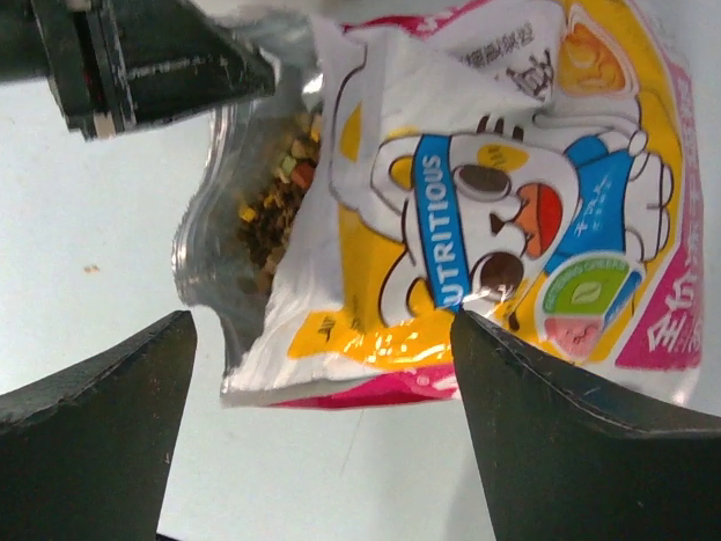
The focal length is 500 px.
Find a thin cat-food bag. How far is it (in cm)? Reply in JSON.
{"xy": [502, 202], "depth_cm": 22.3}
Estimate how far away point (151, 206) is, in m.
0.418
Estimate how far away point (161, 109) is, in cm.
21.9
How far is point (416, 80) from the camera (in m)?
0.223
